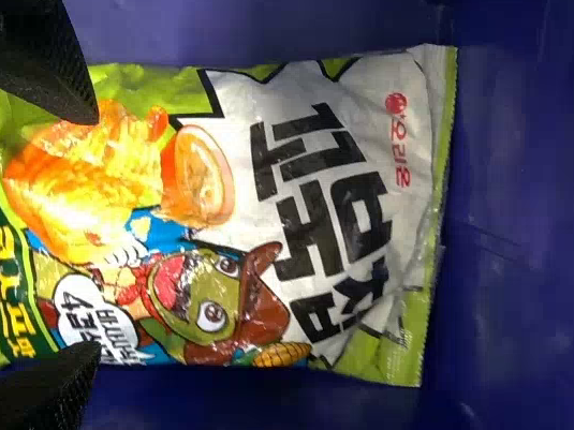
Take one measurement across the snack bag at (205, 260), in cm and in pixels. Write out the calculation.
Real span ≈ 13.7 cm
Edge pixels: (201, 364), (214, 70)
Span in the image = √((214 − 201)² + (364 − 70)²) = 294 px
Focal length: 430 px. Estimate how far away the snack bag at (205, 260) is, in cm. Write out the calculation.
Depth = focal length × real span ÷ span in the image = 430 × 13.7 ÷ 294 = 20.0 cm
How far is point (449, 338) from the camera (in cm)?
21.0
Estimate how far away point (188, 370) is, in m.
0.23
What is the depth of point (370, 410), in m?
0.20
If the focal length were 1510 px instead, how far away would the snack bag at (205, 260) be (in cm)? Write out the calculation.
Depth = focal length × real span ÷ span in the image = 1510 × 13.7 ÷ 294 = 70.4 cm
